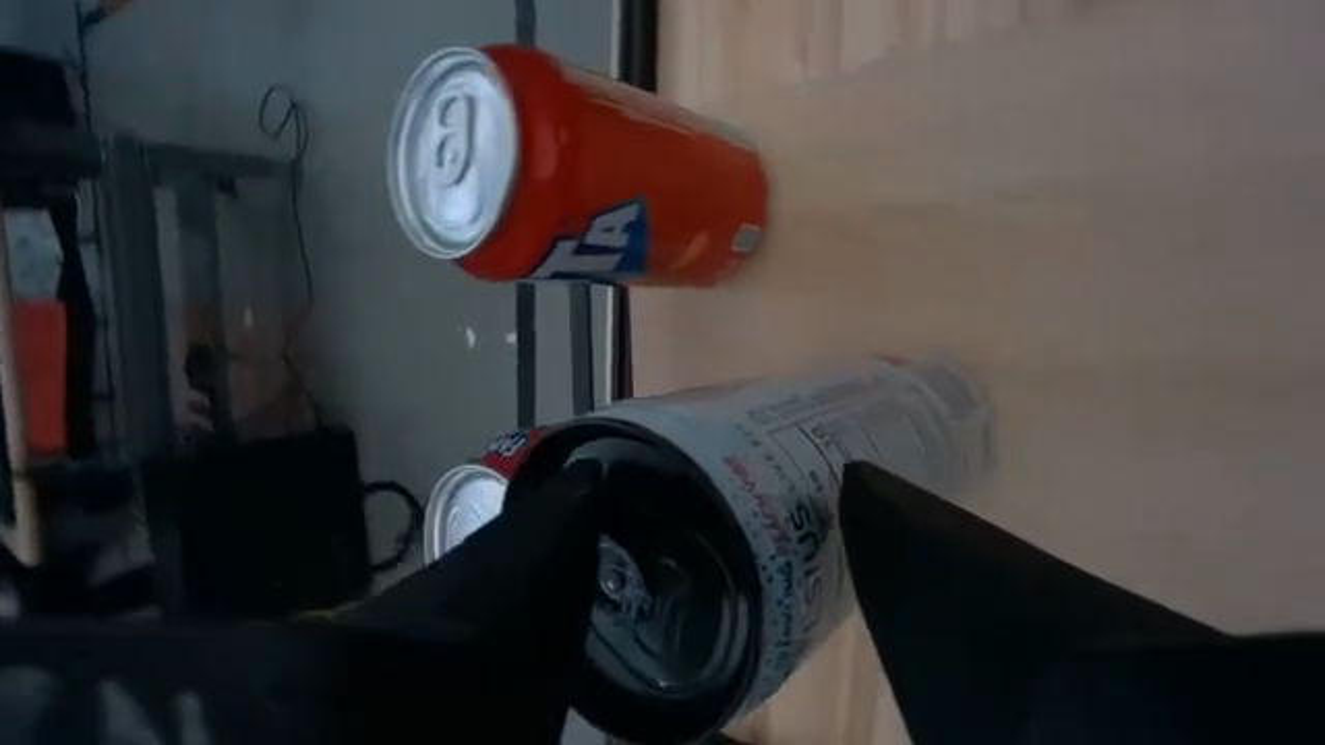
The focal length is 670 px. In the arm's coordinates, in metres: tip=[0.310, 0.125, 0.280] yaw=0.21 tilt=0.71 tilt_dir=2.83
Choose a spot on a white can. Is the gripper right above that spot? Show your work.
White can: pixel (829, 443)
Spot straight below the gripper: (728, 494)
Offset right in the image ≈ 0.002 m
Offset up in the image ≈ 0.006 m
Image right, in the arm's axes = (cos(yaw), sin(yaw)) = (cos(0.21), sin(0.21)) = (0.978, 0.208)
Image up, in the arm's axes = (-sin(yaw), cos(yaw)) = (-0.208, 0.978)
Move = offset right × image right + offset up × image up = 0.002 × (0.978, 0.208) + 0.006 × (-0.208, 0.978) = (0.001, 0.006) m
New position = tip + move = (0.310, 0.125) + (0.001, 0.006) = (0.311, 0.131) m
Distance to move = √(0.001² + 0.006²) = 0.006 m
Lined up (within 0.02 m)? 0.006 < 0.02, so yes
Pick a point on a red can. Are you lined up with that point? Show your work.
Red can: pixel (591, 197)
Spot straight below the gripper: (728, 494)
Offset right in the image ≈ -0.066 m
Offset up in the image ≈ 0.066 m
Image right, in the arm's axes = (cos(yaw), sin(yaw)) = (cos(0.21), sin(0.21)) = (0.978, 0.208)
Image up, in the arm's axes = (-sin(yaw), cos(yaw)) = (-0.208, 0.978)
Move = offset right × image right + offset up × image up = -0.066 × (0.978, 0.208) + 0.066 × (-0.208, 0.978) = (-0.078, 0.051) m
New position = tip + move = (0.310, 0.125) + (-0.078, 0.051) = (0.232, 0.176) m
Distance to move = √((-0.078)² + 0.051²) = 0.093 m
Lined up (within 0.02 m)? 0.093 ≥ 0.02, so no
